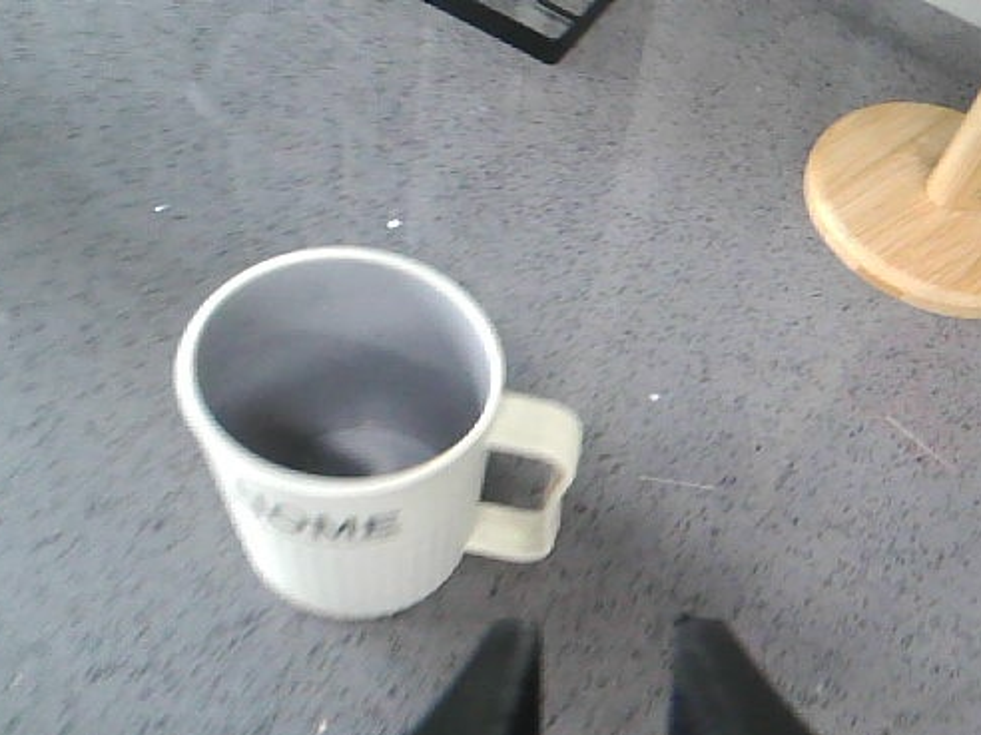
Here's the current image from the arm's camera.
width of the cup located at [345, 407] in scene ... 0.085 metres
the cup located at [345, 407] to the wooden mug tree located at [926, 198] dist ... 0.302 metres
